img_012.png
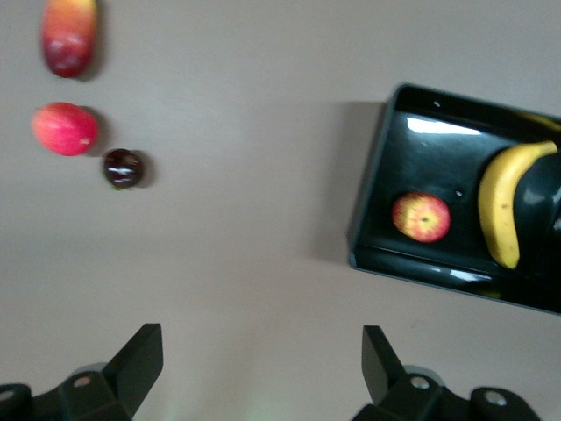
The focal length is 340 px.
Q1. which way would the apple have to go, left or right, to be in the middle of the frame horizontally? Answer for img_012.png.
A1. left

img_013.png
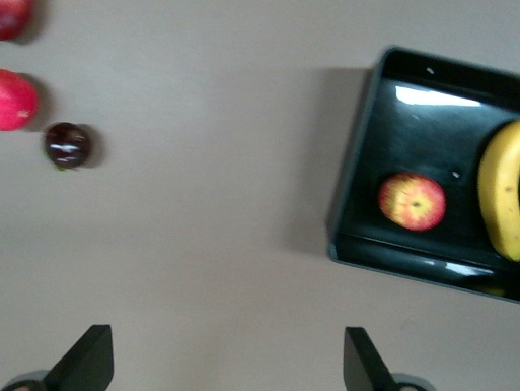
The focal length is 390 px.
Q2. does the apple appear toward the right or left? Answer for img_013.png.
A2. right

